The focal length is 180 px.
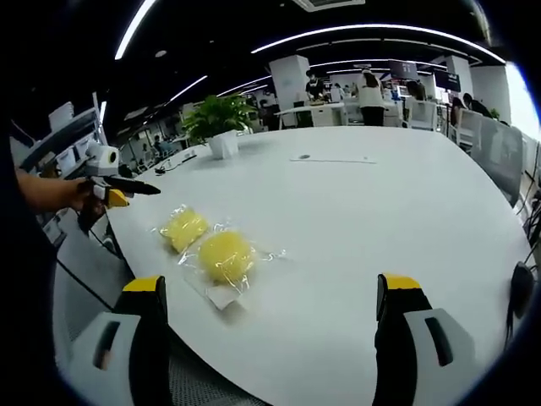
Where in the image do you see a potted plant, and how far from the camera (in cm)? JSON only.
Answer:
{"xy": [218, 118], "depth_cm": 72.3}

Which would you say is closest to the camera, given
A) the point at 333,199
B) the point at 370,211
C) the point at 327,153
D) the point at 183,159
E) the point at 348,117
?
the point at 370,211

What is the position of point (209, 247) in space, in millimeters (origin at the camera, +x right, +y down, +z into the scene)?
(-95, 72, 253)

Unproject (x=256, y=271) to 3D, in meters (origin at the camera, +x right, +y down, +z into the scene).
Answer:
(-0.022, 0.104, 0.246)

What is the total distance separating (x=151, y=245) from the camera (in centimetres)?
35.4

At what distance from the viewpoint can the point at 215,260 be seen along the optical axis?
228 mm

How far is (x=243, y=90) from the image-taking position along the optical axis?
205.39 inches

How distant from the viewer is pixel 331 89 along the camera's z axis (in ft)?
14.643

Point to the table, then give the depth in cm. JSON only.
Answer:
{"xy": [380, 194], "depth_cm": 32.6}

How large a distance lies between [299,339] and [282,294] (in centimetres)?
6.6

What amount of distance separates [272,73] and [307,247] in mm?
6149

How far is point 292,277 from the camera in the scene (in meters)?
0.223

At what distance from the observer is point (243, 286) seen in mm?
225

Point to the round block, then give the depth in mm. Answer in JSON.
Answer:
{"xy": [225, 255], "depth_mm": 228}

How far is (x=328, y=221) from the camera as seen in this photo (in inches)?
11.88

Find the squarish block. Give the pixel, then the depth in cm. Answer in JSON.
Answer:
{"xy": [183, 228], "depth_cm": 32.1}

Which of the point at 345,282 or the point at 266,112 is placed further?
the point at 266,112

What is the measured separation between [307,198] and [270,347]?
29.7 cm

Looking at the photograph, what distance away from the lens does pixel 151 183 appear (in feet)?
3.011

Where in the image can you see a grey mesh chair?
(81, 262)

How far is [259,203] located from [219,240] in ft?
0.553

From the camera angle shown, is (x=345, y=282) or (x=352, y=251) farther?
(x=352, y=251)
